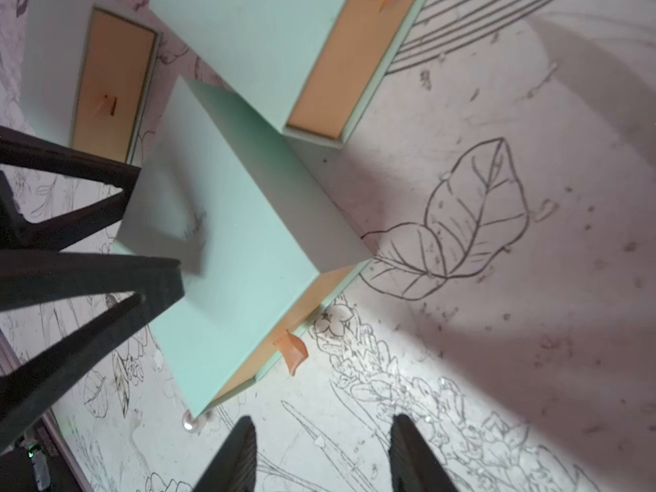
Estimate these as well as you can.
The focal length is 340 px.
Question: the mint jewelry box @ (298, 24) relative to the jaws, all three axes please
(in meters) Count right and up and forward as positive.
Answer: (-0.008, 0.097, 0.047)

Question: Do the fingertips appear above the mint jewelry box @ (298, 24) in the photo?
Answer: no

